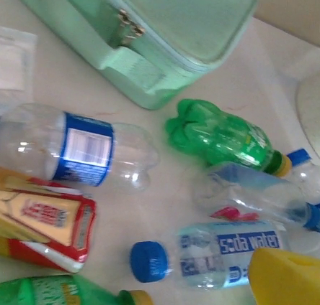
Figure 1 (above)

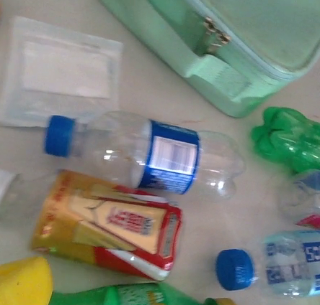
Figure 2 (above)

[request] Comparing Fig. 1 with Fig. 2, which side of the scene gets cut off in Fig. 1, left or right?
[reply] left
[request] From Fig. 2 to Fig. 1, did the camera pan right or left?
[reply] right
